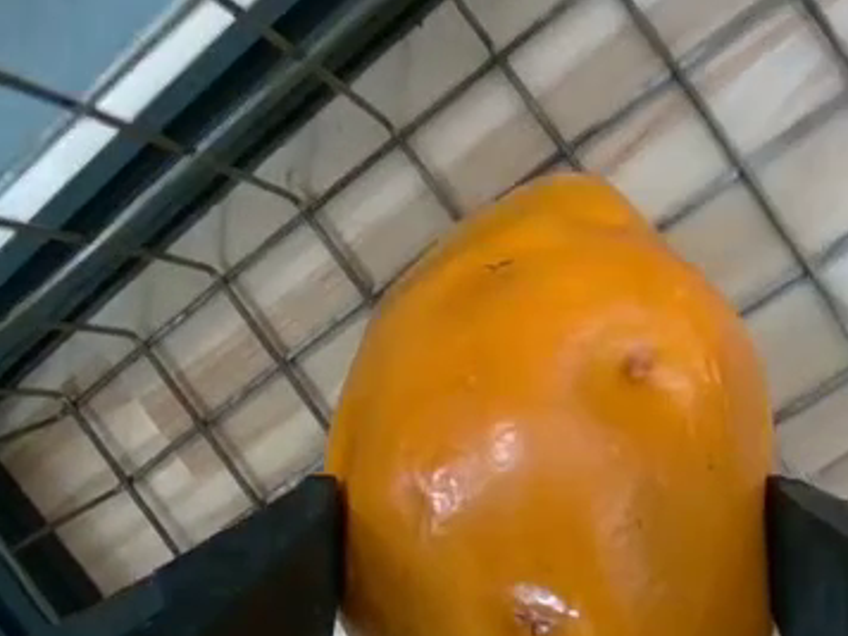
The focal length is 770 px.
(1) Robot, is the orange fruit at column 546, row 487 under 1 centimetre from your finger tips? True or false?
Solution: False.
